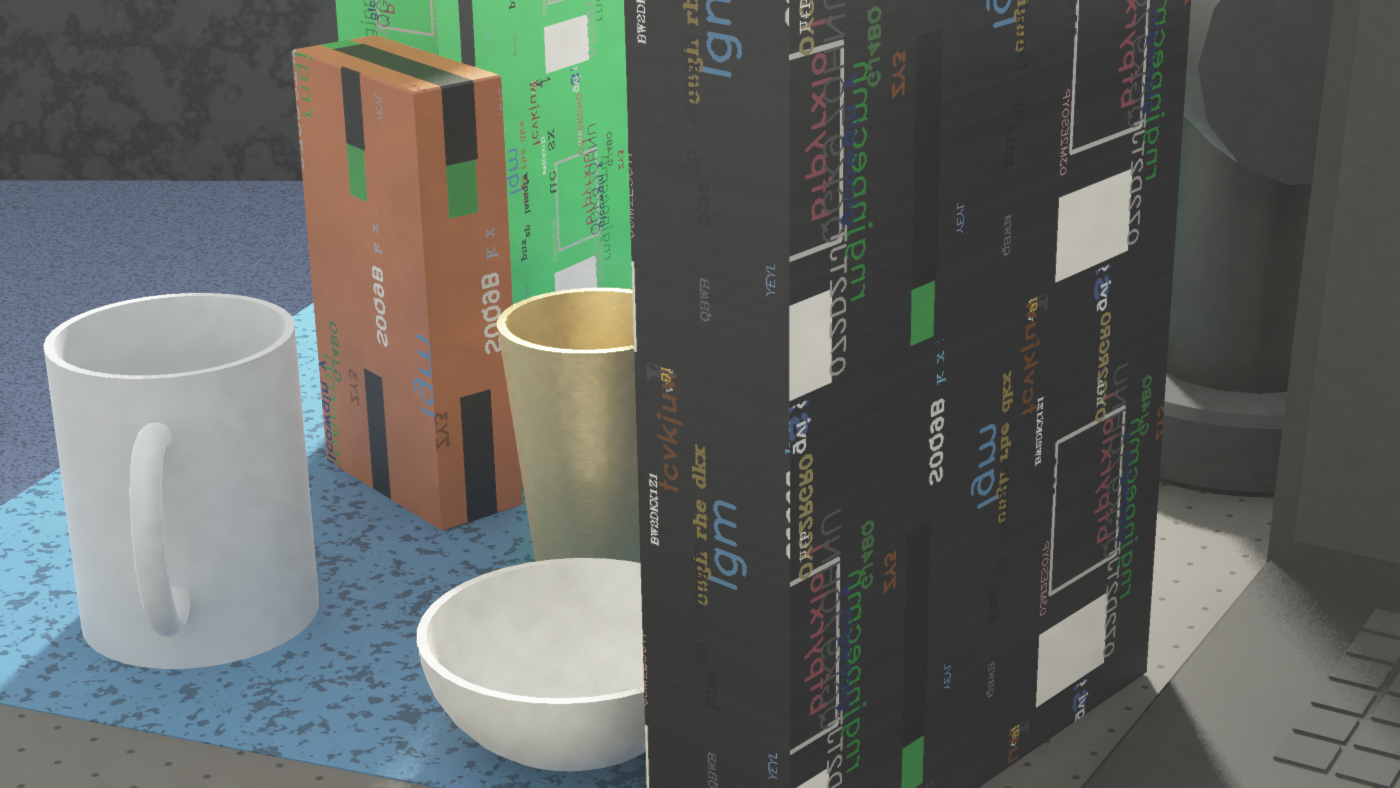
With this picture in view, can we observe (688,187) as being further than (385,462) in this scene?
No

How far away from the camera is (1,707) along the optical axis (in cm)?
74.8

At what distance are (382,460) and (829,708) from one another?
1.060 feet

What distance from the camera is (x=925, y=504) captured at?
63.0cm

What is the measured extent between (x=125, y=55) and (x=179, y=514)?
3.197 m

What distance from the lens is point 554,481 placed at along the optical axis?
2.602ft

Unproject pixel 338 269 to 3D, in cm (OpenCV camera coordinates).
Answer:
(-14.2, -4.9, 88.2)

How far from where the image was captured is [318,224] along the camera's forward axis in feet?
2.907

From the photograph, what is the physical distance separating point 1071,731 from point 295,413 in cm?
28.3

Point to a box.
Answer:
(410, 273)

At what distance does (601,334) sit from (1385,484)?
0.284 metres

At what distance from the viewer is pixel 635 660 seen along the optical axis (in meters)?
0.747

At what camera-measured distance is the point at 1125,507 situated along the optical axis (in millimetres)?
717

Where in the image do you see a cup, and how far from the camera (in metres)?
[575, 420], 0.778 metres

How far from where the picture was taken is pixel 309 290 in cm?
331.9

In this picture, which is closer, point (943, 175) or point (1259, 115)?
point (943, 175)

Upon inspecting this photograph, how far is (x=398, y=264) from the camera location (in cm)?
84.2

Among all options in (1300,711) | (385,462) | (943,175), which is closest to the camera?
(943,175)

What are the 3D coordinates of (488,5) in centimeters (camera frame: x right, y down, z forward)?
(-8.7, -16.0, 92.6)
